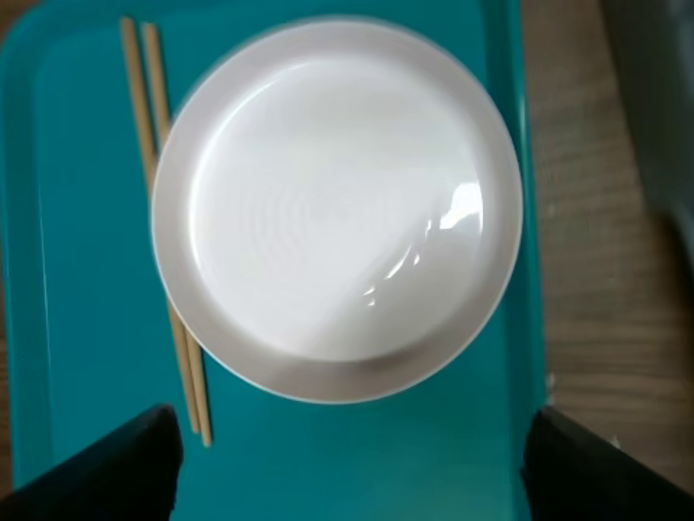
In the camera image, with column numbers increasing rightward, does the chopsticks at pixel (142, 145) have a smaller or larger column number than the gripper?

smaller

As a diptych made by cutting this image in two, which panel omits the part of the teal tray at pixel (52, 145), right or left?

right

